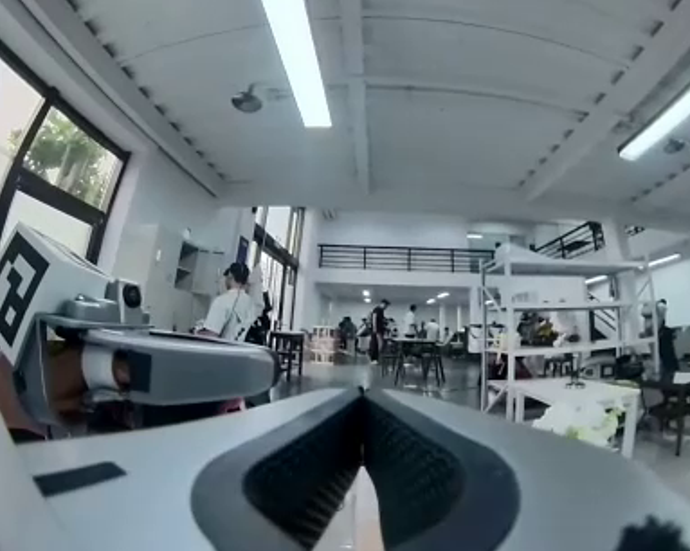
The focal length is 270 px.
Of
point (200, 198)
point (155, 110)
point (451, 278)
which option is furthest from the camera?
point (451, 278)

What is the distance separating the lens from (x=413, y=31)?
4.168ft

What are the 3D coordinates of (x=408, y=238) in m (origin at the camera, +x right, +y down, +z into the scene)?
(1.325, -0.772, 5.578)

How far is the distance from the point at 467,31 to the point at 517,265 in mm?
2060

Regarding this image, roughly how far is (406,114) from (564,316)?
4938 millimetres

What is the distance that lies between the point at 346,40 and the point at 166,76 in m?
1.532

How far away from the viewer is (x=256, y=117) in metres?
2.197

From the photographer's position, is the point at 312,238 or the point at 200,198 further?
the point at 312,238

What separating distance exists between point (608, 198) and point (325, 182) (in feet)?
12.977

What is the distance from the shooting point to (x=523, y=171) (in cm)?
255.8

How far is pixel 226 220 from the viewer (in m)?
3.712

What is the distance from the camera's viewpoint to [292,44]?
110.7 cm

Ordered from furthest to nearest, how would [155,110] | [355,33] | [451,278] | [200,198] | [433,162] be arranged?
[451,278] → [200,198] → [433,162] → [155,110] → [355,33]

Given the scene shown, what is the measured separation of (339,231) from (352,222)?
338mm

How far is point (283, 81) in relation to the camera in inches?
69.78

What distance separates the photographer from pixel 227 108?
81.74 inches

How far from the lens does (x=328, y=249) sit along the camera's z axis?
19.191ft

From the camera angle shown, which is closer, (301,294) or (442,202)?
(442,202)

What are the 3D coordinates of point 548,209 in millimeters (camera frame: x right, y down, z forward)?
(2576, -809, 2853)

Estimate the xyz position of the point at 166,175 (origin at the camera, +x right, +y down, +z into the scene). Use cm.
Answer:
(-186.9, -100.4, 247.2)

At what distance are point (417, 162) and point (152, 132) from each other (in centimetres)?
265.1

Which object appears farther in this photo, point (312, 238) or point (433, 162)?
point (312, 238)

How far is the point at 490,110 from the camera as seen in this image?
71.08 inches
